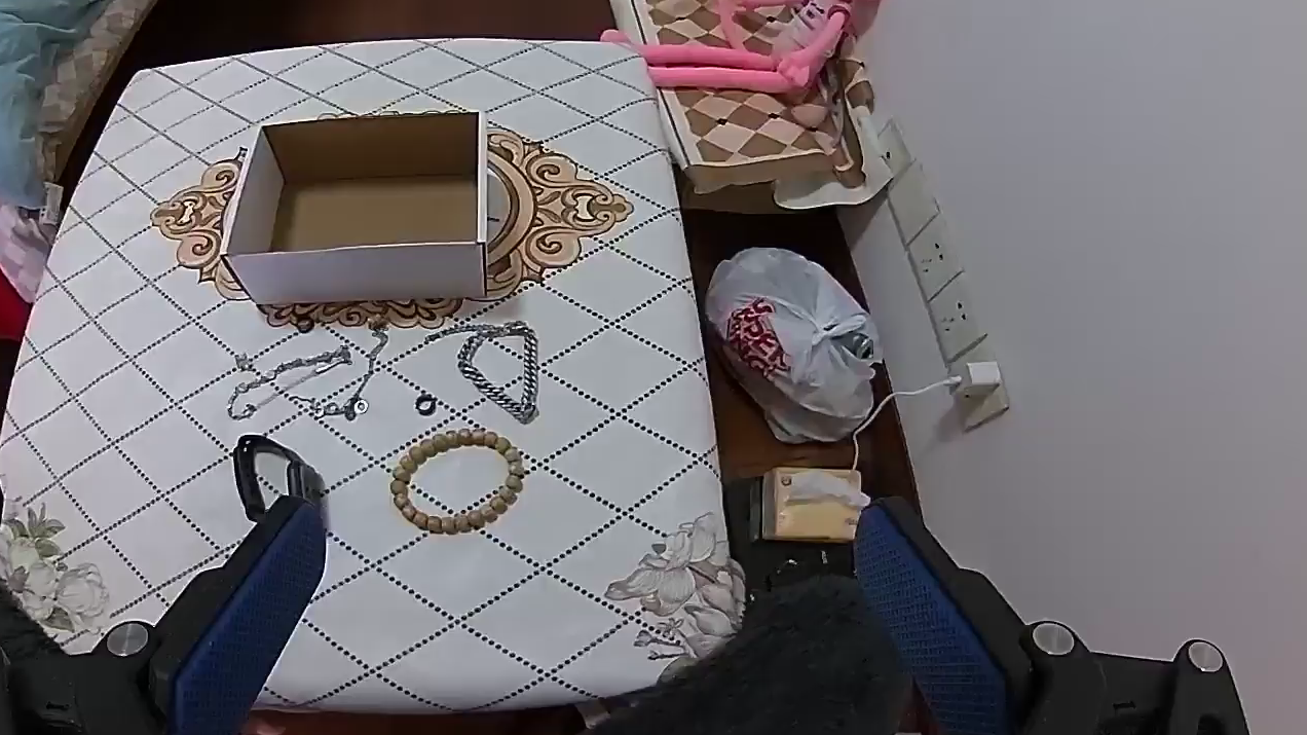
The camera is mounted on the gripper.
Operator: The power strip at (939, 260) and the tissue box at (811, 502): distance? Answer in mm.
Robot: 362 mm
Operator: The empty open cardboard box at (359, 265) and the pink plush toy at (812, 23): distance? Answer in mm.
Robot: 772 mm
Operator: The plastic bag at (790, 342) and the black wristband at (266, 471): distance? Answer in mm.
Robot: 620 mm
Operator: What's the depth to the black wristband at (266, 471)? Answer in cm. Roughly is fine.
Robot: 38 cm
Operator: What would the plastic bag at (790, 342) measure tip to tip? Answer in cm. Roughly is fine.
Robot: 31 cm
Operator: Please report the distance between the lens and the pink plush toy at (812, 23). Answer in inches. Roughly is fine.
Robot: 33 in
